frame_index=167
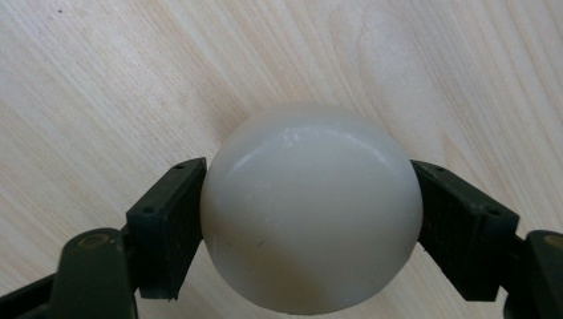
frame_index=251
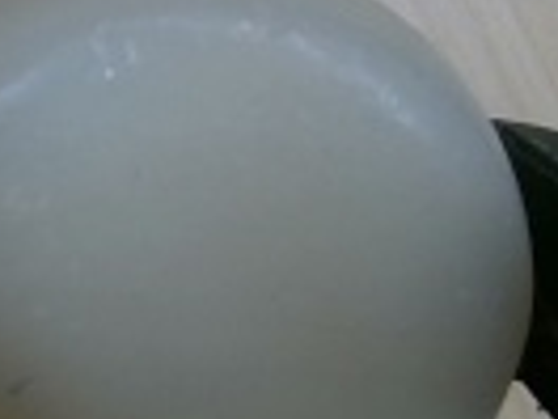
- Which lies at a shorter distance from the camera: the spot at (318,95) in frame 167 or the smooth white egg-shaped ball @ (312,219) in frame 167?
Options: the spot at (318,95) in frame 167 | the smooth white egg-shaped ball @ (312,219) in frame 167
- the smooth white egg-shaped ball @ (312,219) in frame 167
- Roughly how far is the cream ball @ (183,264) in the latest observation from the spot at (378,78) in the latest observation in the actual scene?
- 22 mm
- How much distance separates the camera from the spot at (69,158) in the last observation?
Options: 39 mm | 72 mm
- 72 mm
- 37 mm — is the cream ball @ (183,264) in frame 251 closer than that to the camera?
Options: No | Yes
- No
